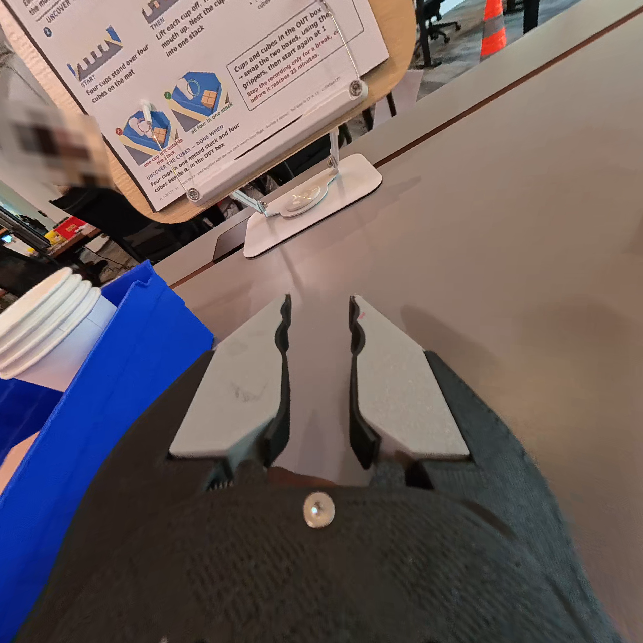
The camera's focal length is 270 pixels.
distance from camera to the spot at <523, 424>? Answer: 5.2 inches
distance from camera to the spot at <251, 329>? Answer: 4.1 inches
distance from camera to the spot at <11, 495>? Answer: 4.6 inches
